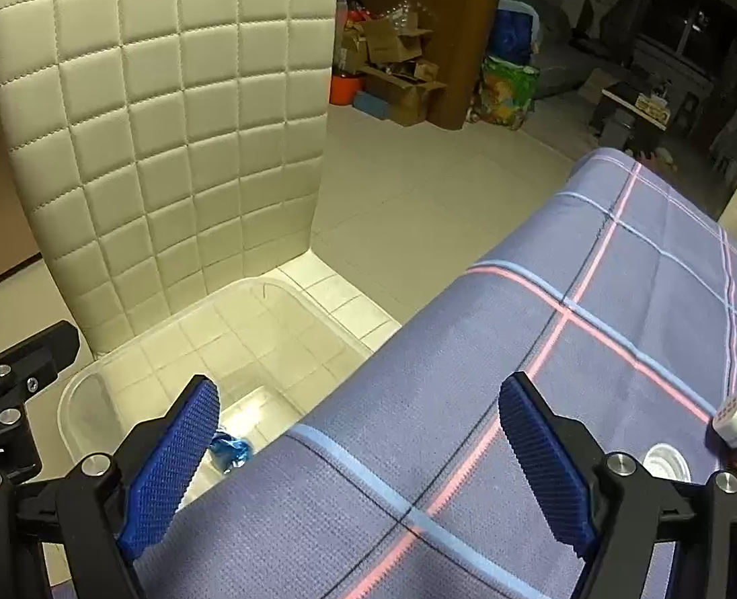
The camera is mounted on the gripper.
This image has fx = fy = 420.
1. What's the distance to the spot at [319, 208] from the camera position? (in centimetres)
about 153.9cm
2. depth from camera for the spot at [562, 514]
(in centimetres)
about 7.4cm
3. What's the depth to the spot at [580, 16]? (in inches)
about 163.1in
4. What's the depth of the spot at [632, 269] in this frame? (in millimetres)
about 296mm
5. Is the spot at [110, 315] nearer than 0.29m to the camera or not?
nope
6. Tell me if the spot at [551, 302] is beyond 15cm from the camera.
yep
